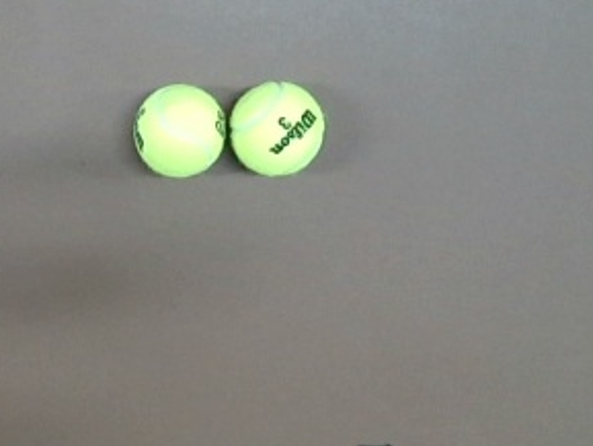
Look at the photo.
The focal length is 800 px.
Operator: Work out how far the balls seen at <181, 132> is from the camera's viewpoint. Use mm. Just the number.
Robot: 549
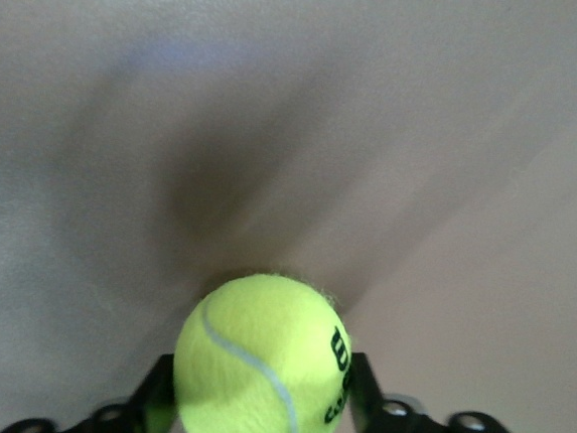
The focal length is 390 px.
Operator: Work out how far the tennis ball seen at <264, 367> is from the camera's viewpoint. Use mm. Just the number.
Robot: 122
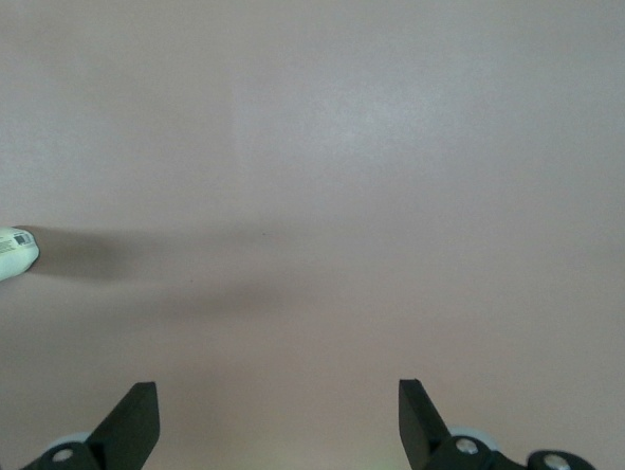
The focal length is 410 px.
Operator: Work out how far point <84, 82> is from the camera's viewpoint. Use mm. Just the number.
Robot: 584
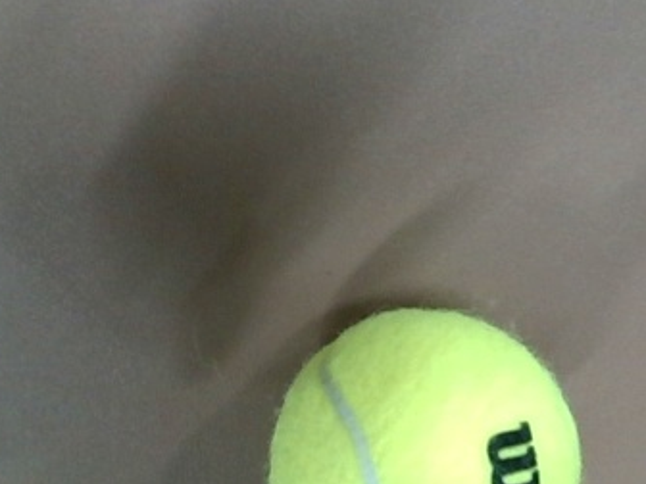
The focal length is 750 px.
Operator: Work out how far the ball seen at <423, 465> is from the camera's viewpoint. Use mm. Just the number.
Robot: 132
